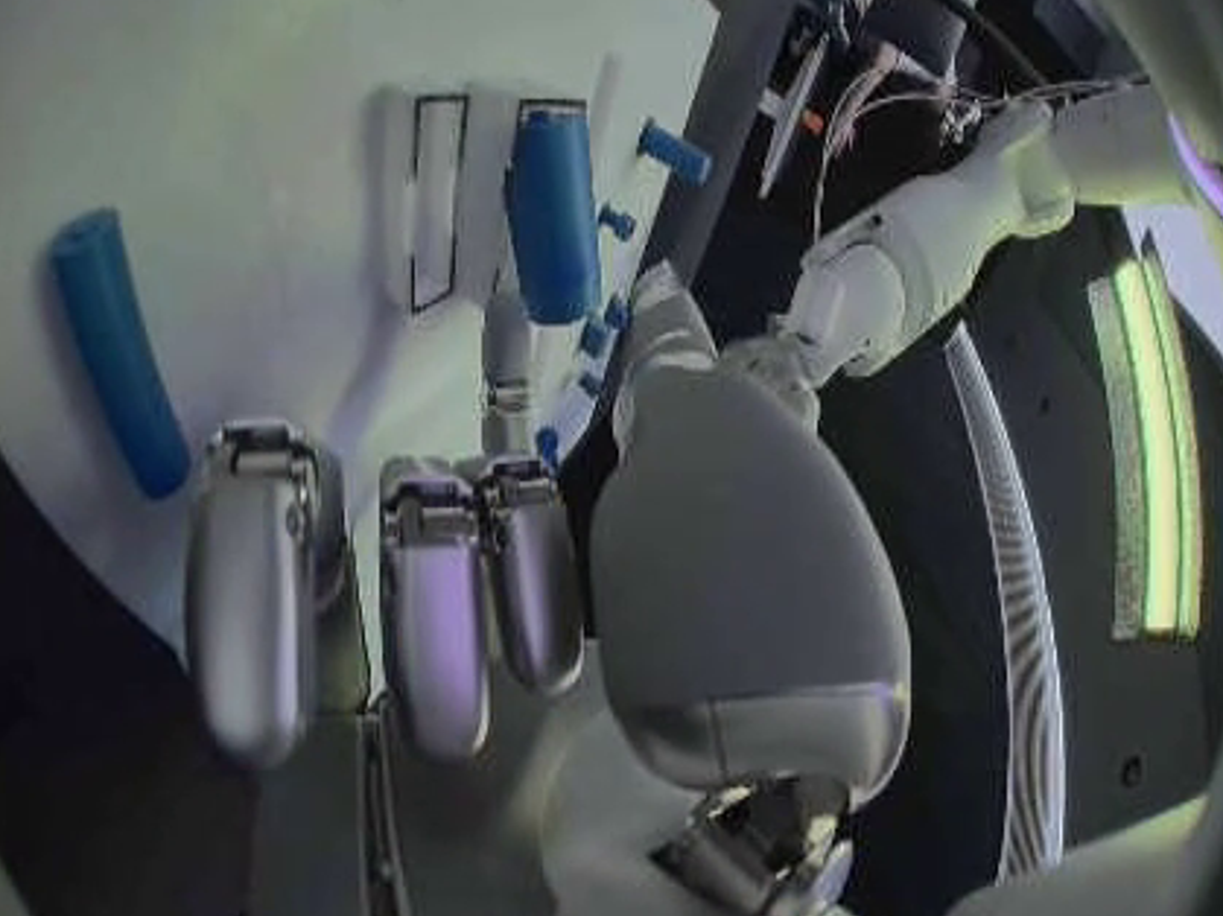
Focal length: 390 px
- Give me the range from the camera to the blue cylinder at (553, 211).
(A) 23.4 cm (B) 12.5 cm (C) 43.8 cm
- B
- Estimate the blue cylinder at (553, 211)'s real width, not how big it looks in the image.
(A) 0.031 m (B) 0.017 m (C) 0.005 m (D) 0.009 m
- A
